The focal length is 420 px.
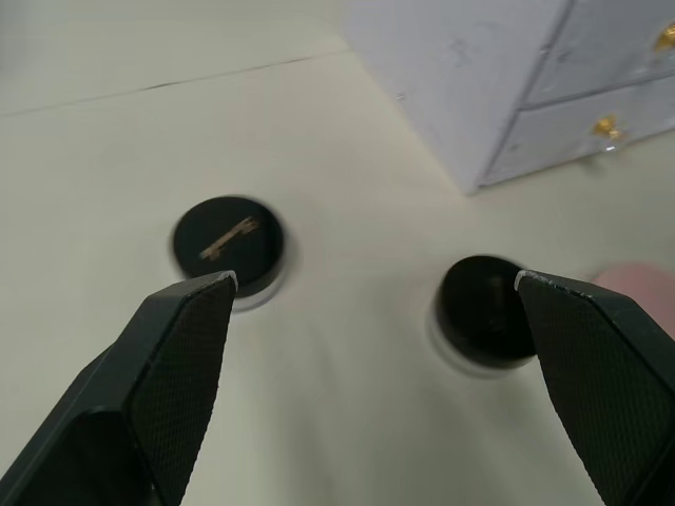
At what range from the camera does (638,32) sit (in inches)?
7.53

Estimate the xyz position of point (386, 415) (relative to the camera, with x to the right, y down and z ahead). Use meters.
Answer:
(0.020, 0.069, 0.172)

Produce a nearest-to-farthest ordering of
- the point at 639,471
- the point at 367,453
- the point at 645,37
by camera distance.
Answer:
the point at 639,471
the point at 367,453
the point at 645,37

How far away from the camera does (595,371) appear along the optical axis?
71 mm

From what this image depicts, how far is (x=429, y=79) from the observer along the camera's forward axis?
0.25 metres

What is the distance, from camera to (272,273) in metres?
0.19

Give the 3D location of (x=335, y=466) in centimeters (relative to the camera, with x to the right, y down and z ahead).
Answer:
(-0.1, 8.4, 15.9)

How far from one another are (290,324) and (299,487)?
69 millimetres

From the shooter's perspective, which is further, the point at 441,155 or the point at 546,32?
the point at 441,155

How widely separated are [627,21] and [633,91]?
0.06m

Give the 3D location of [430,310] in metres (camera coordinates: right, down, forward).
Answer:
(0.045, 0.029, 0.203)

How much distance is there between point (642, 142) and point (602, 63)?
13.3cm

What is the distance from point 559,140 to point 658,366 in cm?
21.4

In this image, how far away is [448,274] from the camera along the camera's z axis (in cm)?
18.9

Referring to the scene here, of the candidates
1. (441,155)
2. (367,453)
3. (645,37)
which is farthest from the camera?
(441,155)

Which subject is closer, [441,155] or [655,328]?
[655,328]

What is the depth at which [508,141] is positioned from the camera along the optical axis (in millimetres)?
219

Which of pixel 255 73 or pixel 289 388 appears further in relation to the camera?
pixel 255 73

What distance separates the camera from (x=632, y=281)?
20.8 cm

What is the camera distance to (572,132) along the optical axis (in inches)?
9.38

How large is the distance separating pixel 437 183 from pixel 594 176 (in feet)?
0.35

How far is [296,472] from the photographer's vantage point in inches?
6.11
